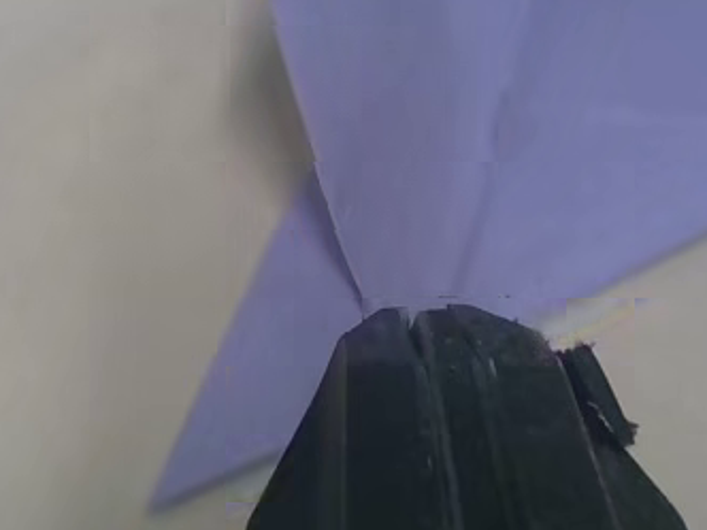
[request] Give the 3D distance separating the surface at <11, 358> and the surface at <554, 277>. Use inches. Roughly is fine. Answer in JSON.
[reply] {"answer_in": 3}
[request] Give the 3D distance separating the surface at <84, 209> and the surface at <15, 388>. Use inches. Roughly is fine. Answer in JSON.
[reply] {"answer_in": 1}
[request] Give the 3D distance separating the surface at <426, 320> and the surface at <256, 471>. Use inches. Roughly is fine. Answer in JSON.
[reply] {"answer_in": 1}
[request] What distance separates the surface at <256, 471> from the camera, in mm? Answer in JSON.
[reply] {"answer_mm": 94}
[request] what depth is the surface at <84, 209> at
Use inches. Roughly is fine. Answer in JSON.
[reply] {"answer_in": 5}
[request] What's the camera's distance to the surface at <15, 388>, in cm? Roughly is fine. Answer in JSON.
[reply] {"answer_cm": 10}
